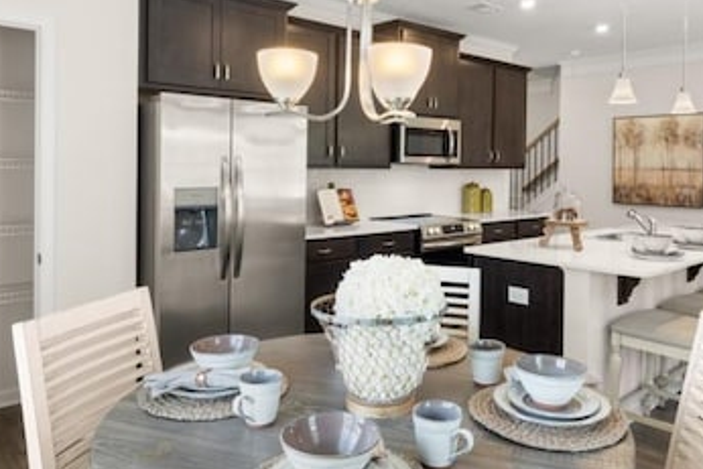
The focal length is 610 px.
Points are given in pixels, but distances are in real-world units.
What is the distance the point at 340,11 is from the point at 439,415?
4069mm

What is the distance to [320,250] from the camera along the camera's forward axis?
414cm

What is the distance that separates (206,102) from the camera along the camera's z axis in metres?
3.34

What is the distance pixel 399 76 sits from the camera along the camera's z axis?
1.72 meters

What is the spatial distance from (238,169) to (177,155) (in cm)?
37

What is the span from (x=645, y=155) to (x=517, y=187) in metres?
2.31

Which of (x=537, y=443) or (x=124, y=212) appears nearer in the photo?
(x=537, y=443)

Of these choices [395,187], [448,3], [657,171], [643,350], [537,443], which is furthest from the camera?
[657,171]

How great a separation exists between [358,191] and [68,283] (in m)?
2.56

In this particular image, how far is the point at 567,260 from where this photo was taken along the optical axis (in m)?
3.09

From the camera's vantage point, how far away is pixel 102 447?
1.39 m

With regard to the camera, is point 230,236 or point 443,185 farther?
point 443,185

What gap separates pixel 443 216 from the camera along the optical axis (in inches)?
218

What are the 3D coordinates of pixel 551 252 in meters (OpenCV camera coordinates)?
(1.11, 0.09, 3.34)

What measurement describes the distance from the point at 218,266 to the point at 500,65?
3632mm

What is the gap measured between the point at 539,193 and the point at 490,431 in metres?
7.78

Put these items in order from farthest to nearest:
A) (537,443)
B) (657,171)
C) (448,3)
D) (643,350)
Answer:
1. (657,171)
2. (448,3)
3. (643,350)
4. (537,443)

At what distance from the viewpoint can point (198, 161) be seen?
3362 mm

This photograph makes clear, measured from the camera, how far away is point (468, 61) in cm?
543

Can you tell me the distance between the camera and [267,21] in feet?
12.5

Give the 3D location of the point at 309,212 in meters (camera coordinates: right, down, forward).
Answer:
(-0.31, -0.19, 4.73)

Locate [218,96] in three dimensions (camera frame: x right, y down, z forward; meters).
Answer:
(-0.80, -0.85, 3.67)

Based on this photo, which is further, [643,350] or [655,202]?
[655,202]
